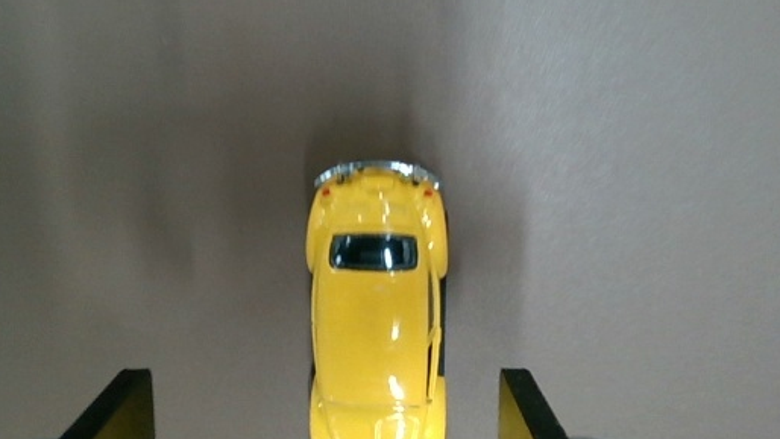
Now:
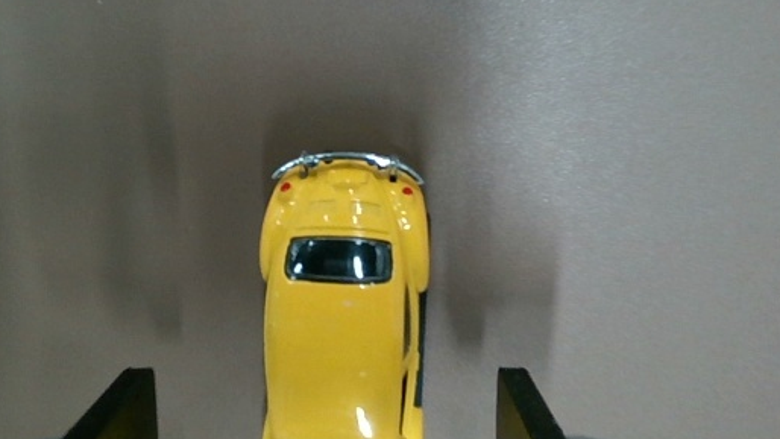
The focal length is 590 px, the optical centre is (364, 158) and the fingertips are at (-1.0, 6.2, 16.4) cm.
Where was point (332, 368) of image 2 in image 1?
[369, 342]
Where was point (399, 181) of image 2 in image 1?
[421, 185]
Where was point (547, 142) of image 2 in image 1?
[545, 144]
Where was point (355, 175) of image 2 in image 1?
[384, 181]
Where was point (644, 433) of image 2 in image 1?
[635, 396]
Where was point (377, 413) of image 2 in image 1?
[407, 381]
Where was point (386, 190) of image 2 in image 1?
[410, 193]
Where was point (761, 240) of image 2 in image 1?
[734, 228]
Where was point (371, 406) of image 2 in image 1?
[401, 374]
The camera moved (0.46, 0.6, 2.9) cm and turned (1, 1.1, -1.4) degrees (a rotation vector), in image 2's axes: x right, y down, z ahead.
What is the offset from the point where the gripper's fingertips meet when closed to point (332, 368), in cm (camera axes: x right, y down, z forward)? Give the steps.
Same point in image 1: (369, 342)
Lens distortion: small
With the camera's turn undone = (369, 342) rotated by (-1, -1.1, 1.4) degrees = (353, 353)
Disparity in x = 353 - 332 = 21 px
Pixels from centre = 353 - 364 = -11 px
Depth = (focal length · move right - pixels from centre · move ahead) / disparity = (590 · 0.46 - (-11) · 2.9) / 21 = (271.4 - (-31.9)) / 21 = 303.3 / 21 = 14.4 cm
Right of the camera = (x - centre x) · depth / focal length = (332 - 364) · 14.4 / 590 = -0.8 cm
Down from the camera = (y - centre y) · depth / focal length = (368 - 158) · 14.4 / 590 = 5.1 cm
From the fingertips = (right, down, depth) - fingertips = (-0.8, 5.1, 14.4) - (-1.0, 6.2, 16.4) = (0.2, -1.1, -2.0) cm
If I closed now, would that point be between the fingertips? maybe
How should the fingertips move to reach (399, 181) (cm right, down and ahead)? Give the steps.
Same point in image 1: (421, 185)
Lens distortion: small
With the camera's turn undone = (421, 185) rotated by (-1, -1.1, 1.4) degrees = (409, 197)
Disparity in y = 197 - 181 = 16 px
Pixels from centre = 197 - 158 = 39 px
Depth = (focal length · move down - pixels from centre · move ahead) / disparity = (590 · 0.6 - 39 · 2.9) / 16 = (354 - 113.1) / 16 = 240.9 / 16 = 15.1 cm
Right of the camera = (x - centre x) · depth / focal length = (399 - 364) · 15.1 / 590 = 0.9 cm
Down from the camera = (y - centre y) · depth / focal length = (181 - 158) · 15.1 / 590 = 0.6 cm
From the fingertips = (right, down, depth) - fingertips = (0.9, 0.6, 15.1) - (-1.0, 6.2, 16.4) = (1.9, -5.6, -1.3) cm
If I closed now, would that point be between the fingertips? no
